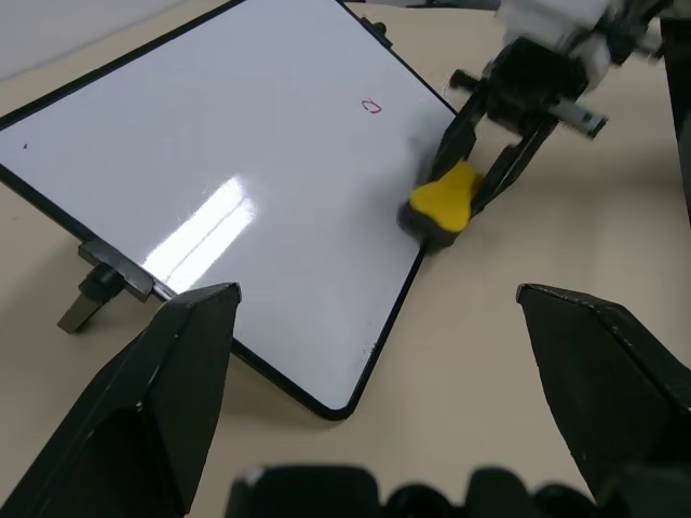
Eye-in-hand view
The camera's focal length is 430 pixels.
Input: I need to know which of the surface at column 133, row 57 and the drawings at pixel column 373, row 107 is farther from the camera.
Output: The drawings at pixel column 373, row 107
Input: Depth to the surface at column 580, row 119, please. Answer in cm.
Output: 24.2 cm
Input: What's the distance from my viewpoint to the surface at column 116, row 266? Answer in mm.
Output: 169 mm
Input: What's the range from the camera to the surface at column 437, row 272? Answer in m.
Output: 0.272 m
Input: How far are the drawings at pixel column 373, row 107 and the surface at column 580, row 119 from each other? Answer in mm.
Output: 138 mm
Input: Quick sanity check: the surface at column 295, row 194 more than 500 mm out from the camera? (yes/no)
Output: No
